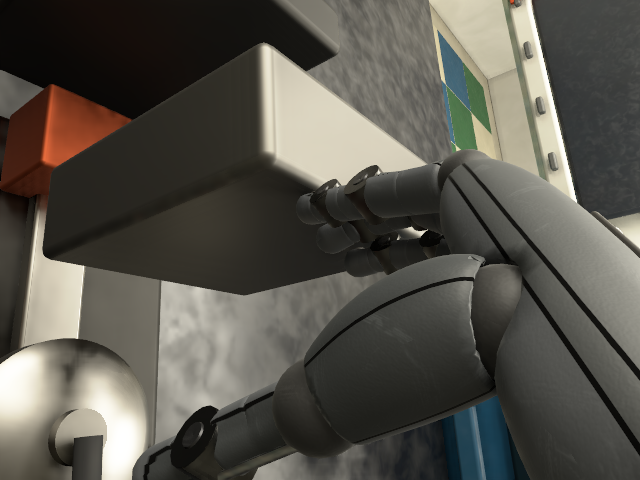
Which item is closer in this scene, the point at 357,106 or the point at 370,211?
the point at 370,211

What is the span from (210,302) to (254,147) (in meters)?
0.42

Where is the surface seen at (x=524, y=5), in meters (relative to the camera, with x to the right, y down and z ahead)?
(0.988, -1.133, 2.470)

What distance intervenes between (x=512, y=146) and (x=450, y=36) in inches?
52.94

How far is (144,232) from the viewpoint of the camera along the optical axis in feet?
0.72

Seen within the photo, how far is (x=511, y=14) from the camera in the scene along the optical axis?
8.216ft

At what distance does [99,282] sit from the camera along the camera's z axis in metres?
0.40

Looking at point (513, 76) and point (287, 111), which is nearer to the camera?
point (287, 111)

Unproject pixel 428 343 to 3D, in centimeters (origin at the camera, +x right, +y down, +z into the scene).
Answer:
(1.7, 1.6, 7.8)

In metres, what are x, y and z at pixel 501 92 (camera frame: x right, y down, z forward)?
(2.016, -1.639, 5.678)

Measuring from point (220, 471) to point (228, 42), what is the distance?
0.31m

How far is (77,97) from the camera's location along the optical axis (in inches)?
13.71

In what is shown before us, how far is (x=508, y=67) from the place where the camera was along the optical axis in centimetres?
562.5

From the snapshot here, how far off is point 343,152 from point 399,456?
712 millimetres

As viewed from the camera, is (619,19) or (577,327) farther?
(619,19)

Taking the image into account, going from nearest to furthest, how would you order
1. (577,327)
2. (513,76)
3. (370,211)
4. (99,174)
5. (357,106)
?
1. (577,327)
2. (370,211)
3. (99,174)
4. (357,106)
5. (513,76)

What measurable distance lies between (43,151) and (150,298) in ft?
0.50

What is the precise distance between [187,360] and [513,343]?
0.49 metres

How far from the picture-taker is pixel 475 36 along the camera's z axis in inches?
201.23

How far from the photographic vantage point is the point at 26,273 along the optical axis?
34.1cm

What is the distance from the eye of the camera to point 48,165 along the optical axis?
32.2 centimetres

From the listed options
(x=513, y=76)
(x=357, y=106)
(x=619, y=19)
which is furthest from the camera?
(x=513, y=76)

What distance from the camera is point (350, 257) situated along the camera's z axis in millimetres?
191
